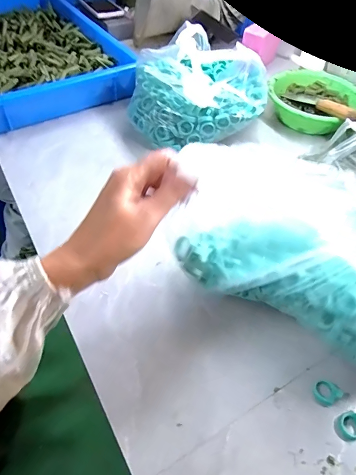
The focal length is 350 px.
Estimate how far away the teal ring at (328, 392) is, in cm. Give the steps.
Edge pixels: (313, 393), (344, 393)
True span ≈ 3.5 cm
Span in pixels = 344 - 313 = 31 px
Depth = focal length × true span / span in pixels = 350 × 3.5 / 31 = 39.5 cm
